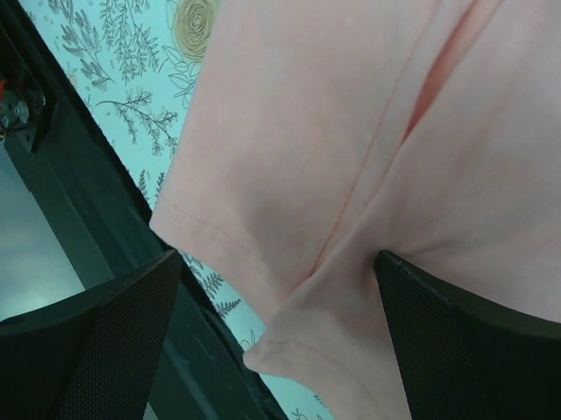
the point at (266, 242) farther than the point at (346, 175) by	2.6 cm
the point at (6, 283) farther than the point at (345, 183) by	23.6 cm
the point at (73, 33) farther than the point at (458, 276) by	11.8 cm
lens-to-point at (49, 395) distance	6.6 cm
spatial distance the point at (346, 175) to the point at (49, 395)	12.0 cm
